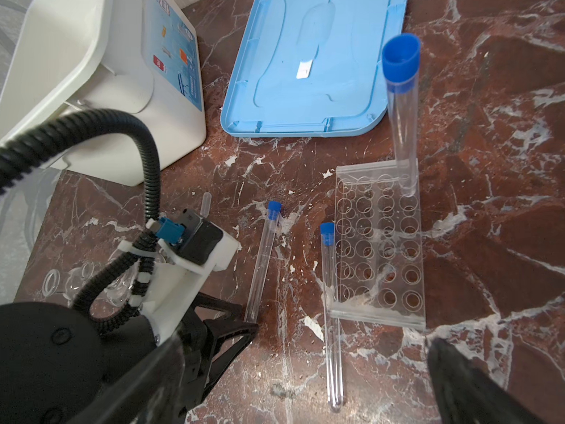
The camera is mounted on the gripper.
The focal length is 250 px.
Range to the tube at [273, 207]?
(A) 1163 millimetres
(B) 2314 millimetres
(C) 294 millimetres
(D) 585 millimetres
C
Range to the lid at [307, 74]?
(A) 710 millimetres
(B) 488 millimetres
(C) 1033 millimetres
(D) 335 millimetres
D
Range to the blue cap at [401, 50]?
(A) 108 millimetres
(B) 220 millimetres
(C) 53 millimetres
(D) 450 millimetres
A
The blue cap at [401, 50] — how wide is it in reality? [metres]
0.016 metres
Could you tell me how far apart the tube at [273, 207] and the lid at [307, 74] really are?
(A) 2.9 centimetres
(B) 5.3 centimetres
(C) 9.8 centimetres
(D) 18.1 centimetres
D
